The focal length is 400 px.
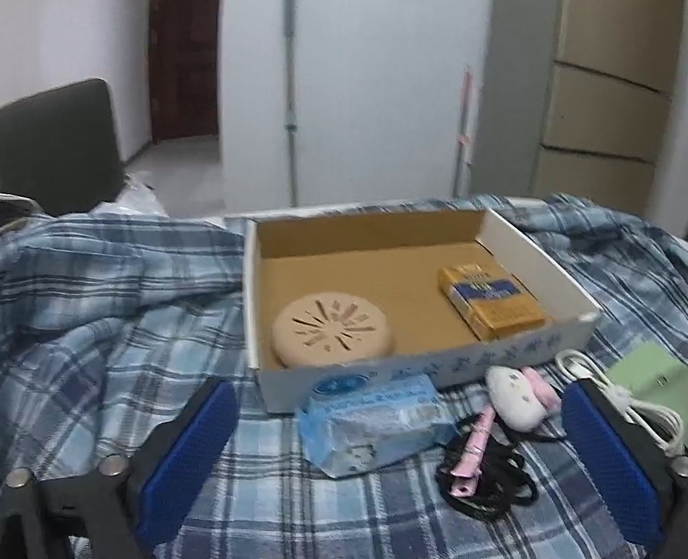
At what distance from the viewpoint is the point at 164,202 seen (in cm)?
243.7

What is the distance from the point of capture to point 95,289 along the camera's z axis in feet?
0.843

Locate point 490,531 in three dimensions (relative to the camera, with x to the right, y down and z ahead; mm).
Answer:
(67, 125, 158)

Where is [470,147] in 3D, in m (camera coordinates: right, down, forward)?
(0.493, -0.526, 1.460)

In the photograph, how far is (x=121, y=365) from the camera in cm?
24.6

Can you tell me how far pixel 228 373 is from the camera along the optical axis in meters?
0.255

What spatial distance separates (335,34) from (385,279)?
3.822 feet

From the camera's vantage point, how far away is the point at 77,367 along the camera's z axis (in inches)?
8.36

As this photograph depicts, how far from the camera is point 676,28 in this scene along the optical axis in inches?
28.91

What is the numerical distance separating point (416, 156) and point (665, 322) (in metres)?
1.257

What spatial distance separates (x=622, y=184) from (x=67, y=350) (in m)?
1.415

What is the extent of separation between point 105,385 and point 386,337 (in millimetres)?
198

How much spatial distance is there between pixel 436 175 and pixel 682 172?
105.6cm

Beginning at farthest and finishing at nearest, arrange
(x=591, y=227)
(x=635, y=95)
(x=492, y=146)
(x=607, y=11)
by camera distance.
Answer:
1. (x=492, y=146)
2. (x=635, y=95)
3. (x=607, y=11)
4. (x=591, y=227)

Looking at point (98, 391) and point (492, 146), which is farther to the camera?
point (492, 146)

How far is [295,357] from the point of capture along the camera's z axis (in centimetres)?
24.4

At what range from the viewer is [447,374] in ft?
0.762

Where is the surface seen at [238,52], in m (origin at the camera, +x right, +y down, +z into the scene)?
(-0.381, -0.751, 1.154)

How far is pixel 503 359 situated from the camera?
0.782ft

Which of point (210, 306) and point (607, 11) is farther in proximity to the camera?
point (607, 11)

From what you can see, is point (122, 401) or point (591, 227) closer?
point (122, 401)

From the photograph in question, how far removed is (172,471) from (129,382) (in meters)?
0.196

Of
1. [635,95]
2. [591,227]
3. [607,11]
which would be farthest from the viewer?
[635,95]
